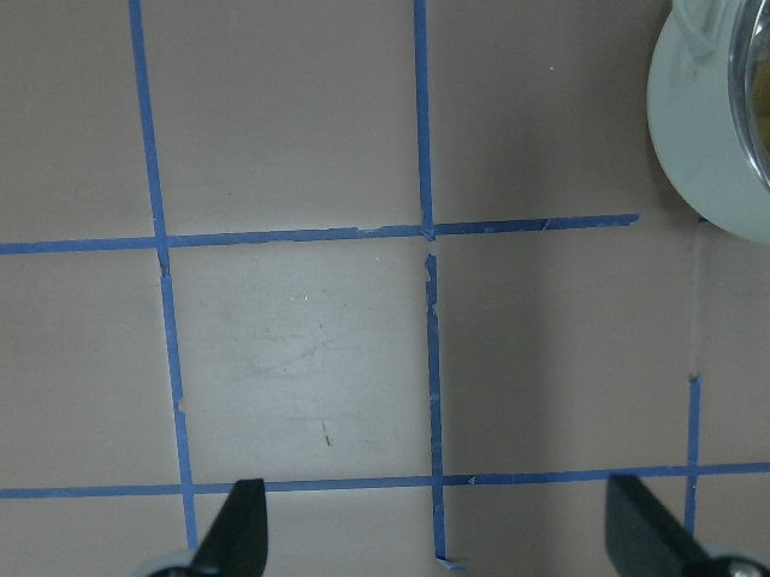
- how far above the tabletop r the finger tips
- about 353 millimeters
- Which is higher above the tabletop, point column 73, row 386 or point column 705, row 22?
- point column 705, row 22
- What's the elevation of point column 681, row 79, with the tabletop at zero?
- about 78 millimeters
